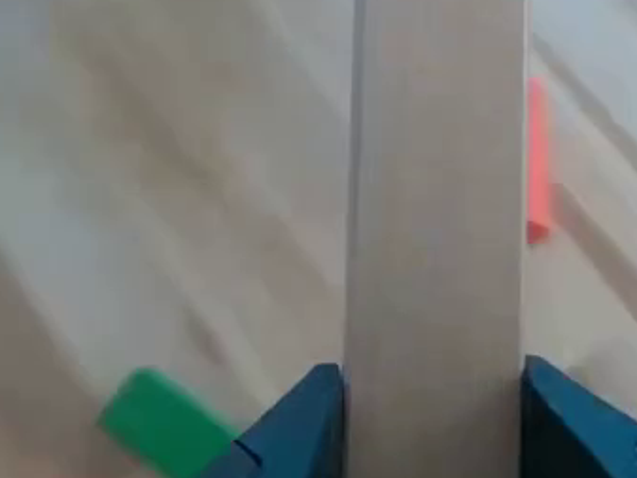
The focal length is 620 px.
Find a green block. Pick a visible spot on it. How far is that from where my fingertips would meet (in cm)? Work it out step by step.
Where the fingertips would meet: at (425, 387), depth ≈ 10.9 cm
Green block: at (155, 420), depth ≈ 19.8 cm
Forward = object depth - fingertip depth = 19.8 - 10.9 = 8.9 cm
Right of the fingertips ≈ -7.8 cm
Down from the fingertips ≈ 2.6 cm
Straight-line distance = √(forward² + right² + down²) = √(8.9² + (-7.8)² + 2.6²) = 12.1 cm
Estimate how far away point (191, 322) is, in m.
0.222
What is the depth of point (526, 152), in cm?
10.9
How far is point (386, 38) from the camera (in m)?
0.107
